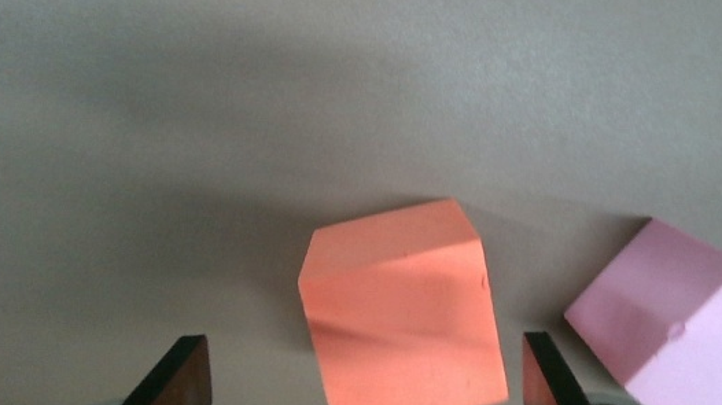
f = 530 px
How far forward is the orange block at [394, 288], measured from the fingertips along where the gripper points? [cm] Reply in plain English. The gripper's remaining advance to be level with the orange block at [394, 288] is 1 cm.
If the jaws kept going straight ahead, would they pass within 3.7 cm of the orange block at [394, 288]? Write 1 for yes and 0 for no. 1
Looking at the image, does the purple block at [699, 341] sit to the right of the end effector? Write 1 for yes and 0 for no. 1
